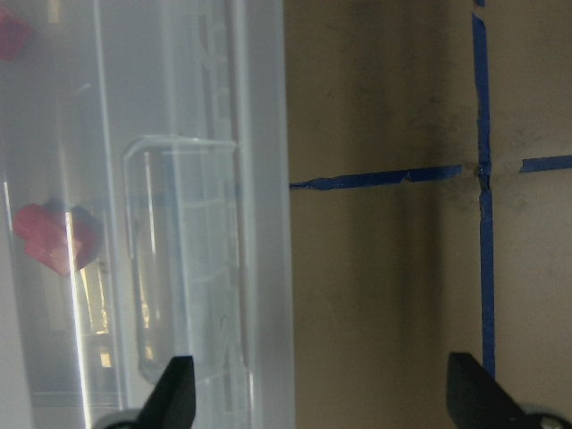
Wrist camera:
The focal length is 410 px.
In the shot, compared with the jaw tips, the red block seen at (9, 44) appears higher.
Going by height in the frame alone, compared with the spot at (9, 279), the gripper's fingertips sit lower.
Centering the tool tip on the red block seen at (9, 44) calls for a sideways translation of 8.5 in to the left.
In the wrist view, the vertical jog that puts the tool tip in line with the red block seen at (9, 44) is 6.7 in up.
